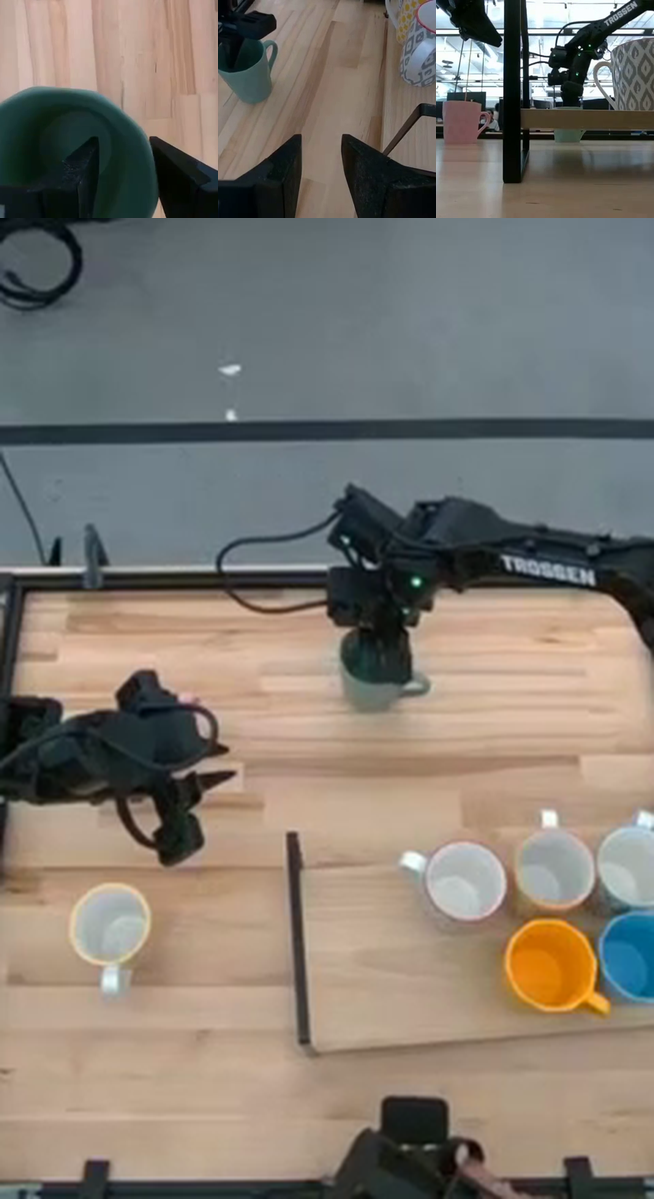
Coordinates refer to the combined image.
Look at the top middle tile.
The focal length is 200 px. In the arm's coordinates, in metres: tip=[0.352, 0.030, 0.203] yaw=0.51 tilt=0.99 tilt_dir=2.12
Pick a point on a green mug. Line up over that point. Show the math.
Green mug: pixel (248, 72)
Spot straight below the gripper: (323, 211)
Gap right in the image ≈ -0.108 m
Gap up in the image ≈ 0.176 m
Image right, in the arm's axes = (cos(yaw), sin(yaw)) = (cos(0.51), sin(0.51)) = (0.873, 0.488)
Image up, in the arm's axes = (-sin(yaw), cos(yaw)) = (-0.488, 0.873)
Move = gap right × image right + gap up × image up = -0.108 × (0.873, 0.488) + 0.176 × (-0.488, 0.873) = (-0.180, 0.101) m
Target = tip + move = (0.352, 0.030) + (-0.180, 0.101) = (0.172, 0.131) m
Distance to move = √((-0.180)² + 0.101²) = 0.206 m
Lined up before moving (within 0.02 m)? 0.206 ≥ 0.02, so no
